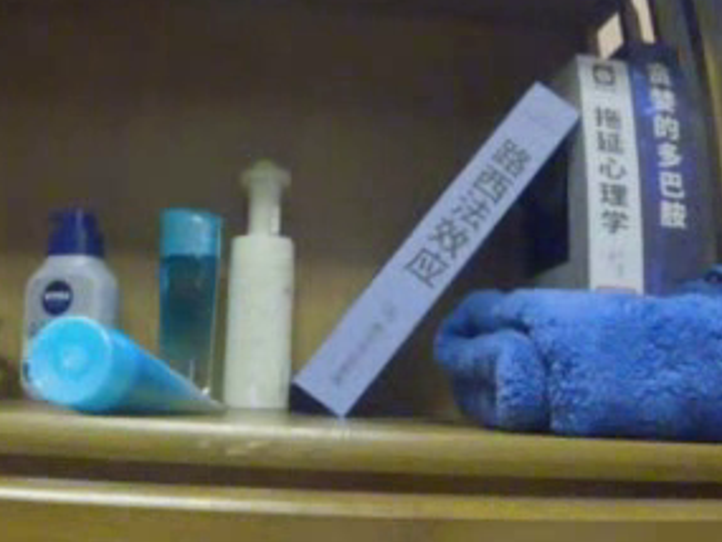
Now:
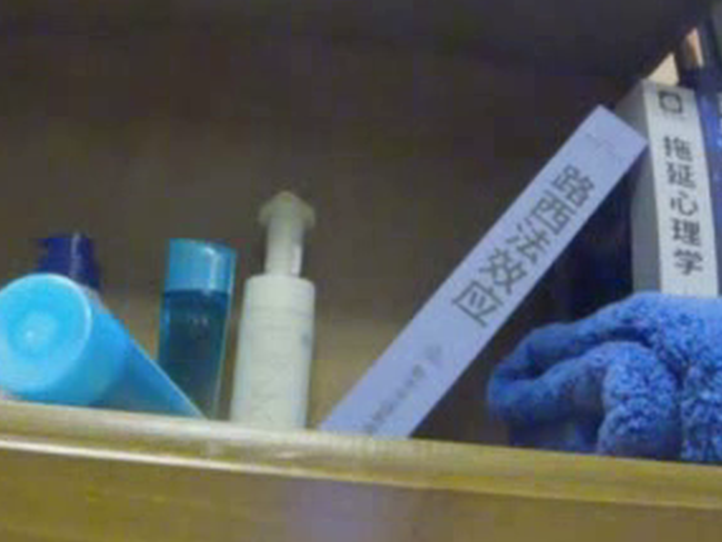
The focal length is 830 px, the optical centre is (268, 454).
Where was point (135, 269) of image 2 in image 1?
[134, 236]
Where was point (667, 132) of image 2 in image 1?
[599, 104]
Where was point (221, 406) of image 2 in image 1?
[216, 360]
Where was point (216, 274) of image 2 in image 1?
[206, 239]
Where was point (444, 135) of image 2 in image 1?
[409, 95]
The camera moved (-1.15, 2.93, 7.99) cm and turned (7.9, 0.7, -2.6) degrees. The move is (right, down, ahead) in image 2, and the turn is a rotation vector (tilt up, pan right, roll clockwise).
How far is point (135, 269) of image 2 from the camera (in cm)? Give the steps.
Match in image 1: (134, 236)
Lens distortion: too large to triangulate
Depth by eye ≈ 53.3 cm
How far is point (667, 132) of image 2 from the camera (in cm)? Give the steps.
Match in image 1: (599, 104)
Lens distortion: too large to triangulate
Depth by eye ≈ 37.1 cm
